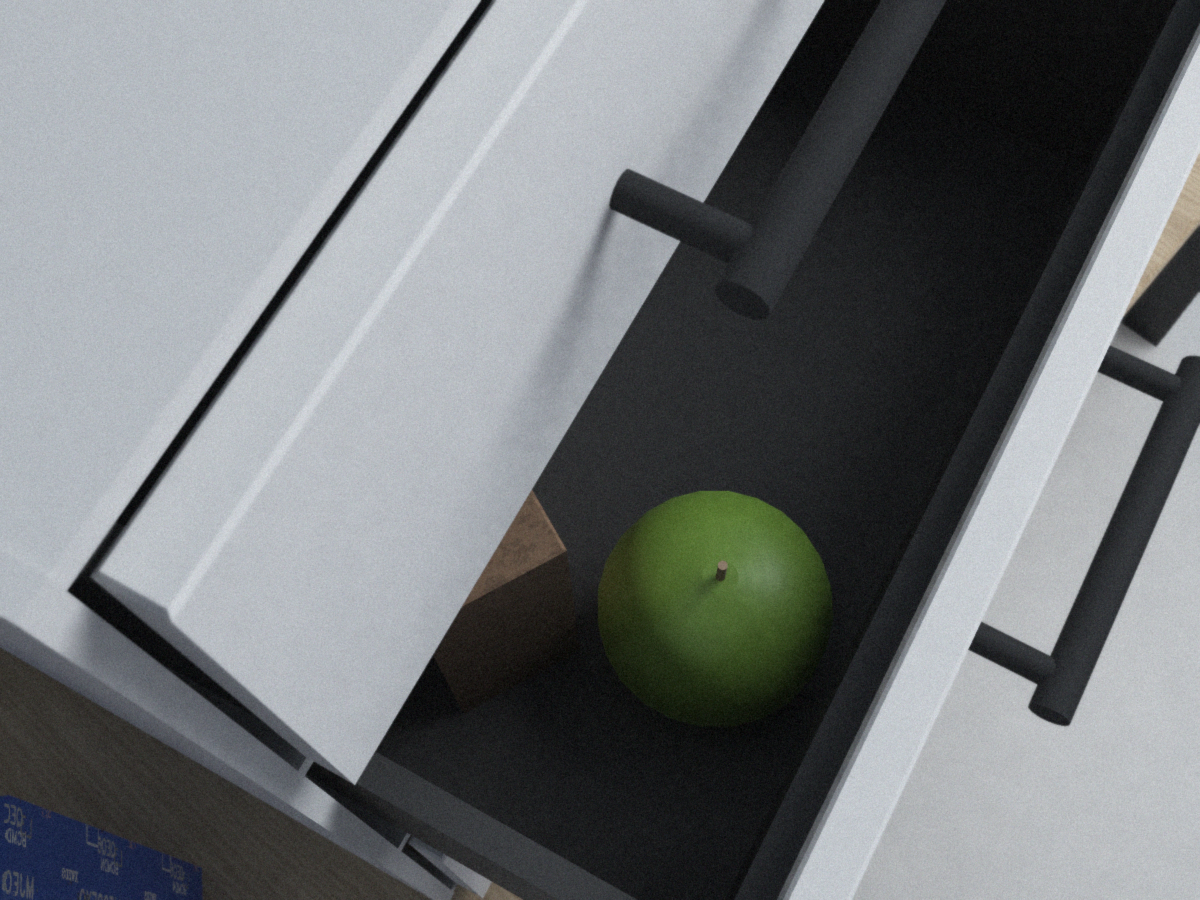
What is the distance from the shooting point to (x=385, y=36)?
19.3 cm

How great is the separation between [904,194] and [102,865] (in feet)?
1.102

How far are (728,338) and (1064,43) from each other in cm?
13.8

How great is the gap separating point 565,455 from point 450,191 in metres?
0.268

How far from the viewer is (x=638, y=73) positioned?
9.61 inches

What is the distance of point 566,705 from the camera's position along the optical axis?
0.430 metres

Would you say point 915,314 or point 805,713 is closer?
point 805,713

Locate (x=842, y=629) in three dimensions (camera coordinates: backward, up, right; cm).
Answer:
(-43.7, -5.4, 7.3)

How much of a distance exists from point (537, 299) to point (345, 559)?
0.059 m

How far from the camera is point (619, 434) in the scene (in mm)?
462

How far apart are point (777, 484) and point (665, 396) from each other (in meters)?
0.046

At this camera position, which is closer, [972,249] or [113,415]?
[113,415]

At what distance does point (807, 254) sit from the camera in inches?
19.07

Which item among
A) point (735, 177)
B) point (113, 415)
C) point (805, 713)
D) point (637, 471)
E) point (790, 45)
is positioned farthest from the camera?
point (735, 177)

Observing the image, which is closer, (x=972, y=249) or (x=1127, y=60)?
(x=1127, y=60)

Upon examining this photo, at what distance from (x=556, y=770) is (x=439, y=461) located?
203mm

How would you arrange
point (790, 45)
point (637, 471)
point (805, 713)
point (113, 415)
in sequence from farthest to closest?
point (637, 471), point (805, 713), point (790, 45), point (113, 415)

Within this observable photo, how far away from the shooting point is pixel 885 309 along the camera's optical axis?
476 mm

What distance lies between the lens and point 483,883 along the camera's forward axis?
1.723ft

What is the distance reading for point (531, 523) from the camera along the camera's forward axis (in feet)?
1.136

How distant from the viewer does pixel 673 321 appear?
1.562 feet

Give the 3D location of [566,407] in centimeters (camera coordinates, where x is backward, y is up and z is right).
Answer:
(-30.6, 0.9, -0.7)

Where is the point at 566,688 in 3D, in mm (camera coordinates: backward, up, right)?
(-432, -71, -10)
